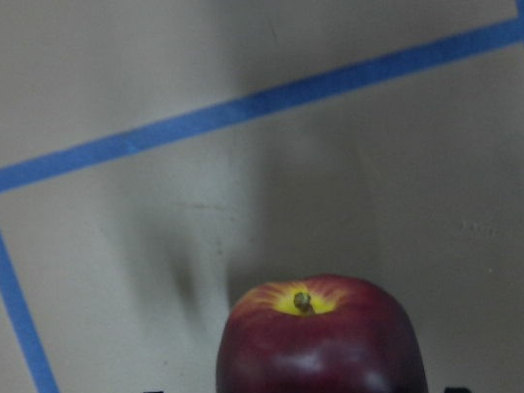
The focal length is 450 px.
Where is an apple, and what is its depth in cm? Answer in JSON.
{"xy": [320, 382], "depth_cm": 14.5}
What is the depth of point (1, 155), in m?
0.167
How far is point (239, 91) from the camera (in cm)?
16.4
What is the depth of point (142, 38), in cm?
15.9
